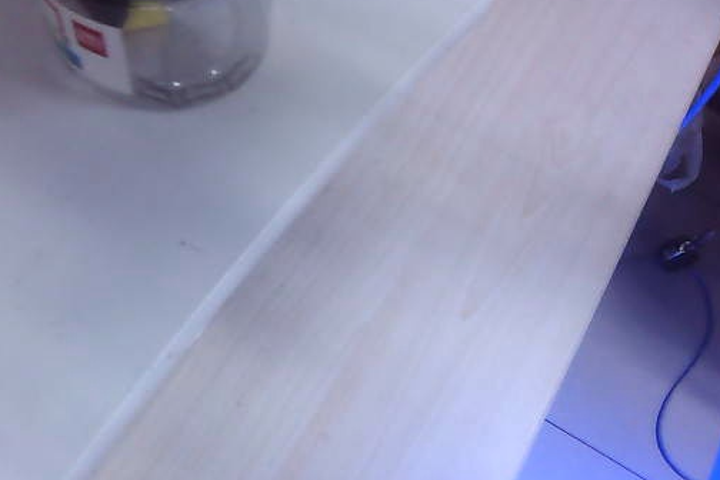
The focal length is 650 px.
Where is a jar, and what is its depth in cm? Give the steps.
Position in the image: (175, 47)
Endpoints: (59, 47), (265, 47)
Size in pixels = 265 − 59 = 206 px
True size ≈ 8.8 cm
Depth = focal length × true size / size in pixels = 650 × 8.8 / 206 = 27.8 cm
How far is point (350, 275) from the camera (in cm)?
33.6
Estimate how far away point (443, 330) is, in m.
0.331
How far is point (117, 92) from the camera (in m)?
0.282
